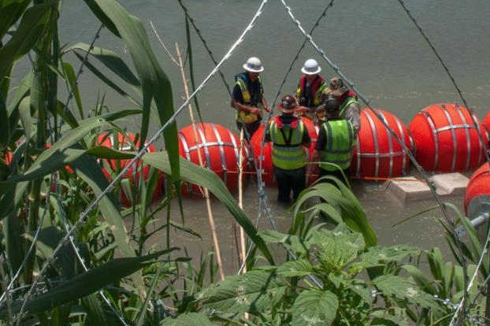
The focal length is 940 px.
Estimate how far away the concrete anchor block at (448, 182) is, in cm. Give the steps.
Endpoints: (429, 182), (469, 178)
Physical size ≈ 34.8 cm
Apparent size = √((469 - 429)² + (182 - 178)²) = 40 px
Distance from the camera = focal length × physical size / apparent size = 940 × 34.8 / 40 = 817.8 cm
